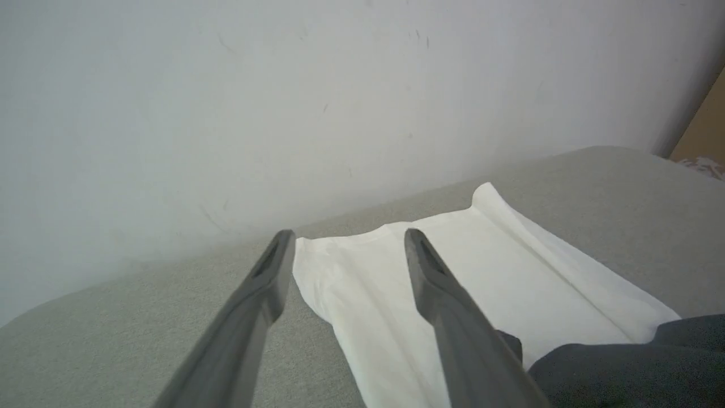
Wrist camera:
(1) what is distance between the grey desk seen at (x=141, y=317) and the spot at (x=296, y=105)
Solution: 0.332 metres
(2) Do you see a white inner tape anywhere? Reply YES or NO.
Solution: NO
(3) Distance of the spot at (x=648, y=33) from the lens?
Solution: 0.590 metres
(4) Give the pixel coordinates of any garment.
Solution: (x=481, y=266)
